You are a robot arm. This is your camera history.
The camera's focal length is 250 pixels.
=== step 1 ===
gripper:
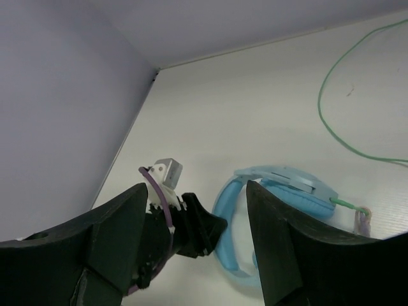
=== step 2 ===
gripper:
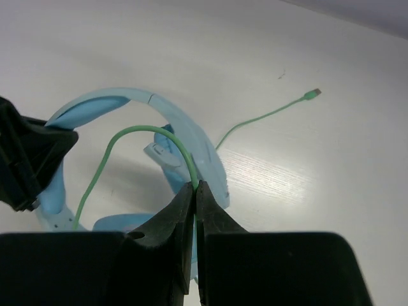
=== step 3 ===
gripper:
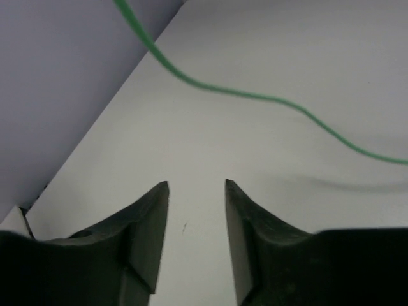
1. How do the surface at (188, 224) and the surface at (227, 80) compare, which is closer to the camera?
The surface at (188, 224)
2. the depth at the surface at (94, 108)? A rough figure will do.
Approx. 685 millimeters
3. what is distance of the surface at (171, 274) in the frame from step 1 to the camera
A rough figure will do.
Approx. 492 millimeters
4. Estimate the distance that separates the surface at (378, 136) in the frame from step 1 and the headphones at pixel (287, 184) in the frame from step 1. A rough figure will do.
Approx. 178 millimeters
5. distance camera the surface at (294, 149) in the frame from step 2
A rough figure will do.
Approx. 458 millimeters
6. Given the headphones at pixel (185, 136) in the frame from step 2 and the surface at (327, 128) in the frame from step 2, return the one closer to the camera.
The headphones at pixel (185, 136) in the frame from step 2
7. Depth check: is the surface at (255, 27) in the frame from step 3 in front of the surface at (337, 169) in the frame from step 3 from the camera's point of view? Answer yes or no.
No
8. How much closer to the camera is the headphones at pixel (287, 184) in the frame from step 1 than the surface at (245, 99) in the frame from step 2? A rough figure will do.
126 millimeters
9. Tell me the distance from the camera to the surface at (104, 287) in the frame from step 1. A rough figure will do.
Approx. 86 millimeters
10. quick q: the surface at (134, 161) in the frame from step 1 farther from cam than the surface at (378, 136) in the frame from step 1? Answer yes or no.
Yes
